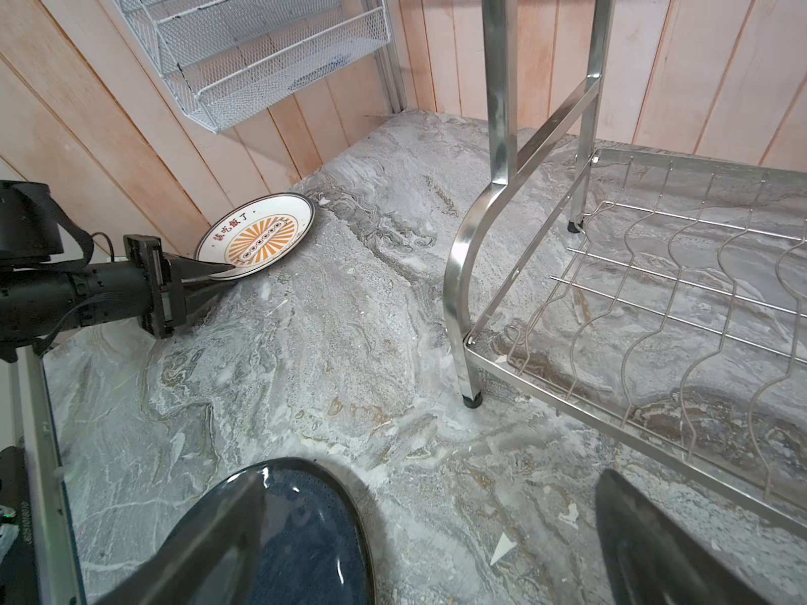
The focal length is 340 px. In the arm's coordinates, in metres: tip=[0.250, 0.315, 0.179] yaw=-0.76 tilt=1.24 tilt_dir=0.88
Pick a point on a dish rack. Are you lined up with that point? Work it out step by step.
Dish rack: pixel (730, 326)
Going straight down, the gripper lands at: (480, 574)
Gap right in the image ≈ 0.224 m
Gap up in the image ≈ 0.146 m
Image right, in the arm's axes = (cos(yaw), sin(yaw)) = (cos(-0.76), sin(-0.76)) = (0.725, -0.689)
Image up, in the arm's axes = (-sin(yaw), cos(yaw)) = (0.689, 0.725)
Move = gap right × image right + gap up × image up = 0.224 × (0.725, -0.689) + 0.146 × (0.689, 0.725) = (0.263, -0.048) m
Target = tip + move = (0.250, 0.315) + (0.263, -0.048) = (0.513, 0.267) m
Length of the move = √(0.263² + (-0.048)²) = 0.267 m
Lined up (within 0.02 m)? 0.267 ≥ 0.02, so no
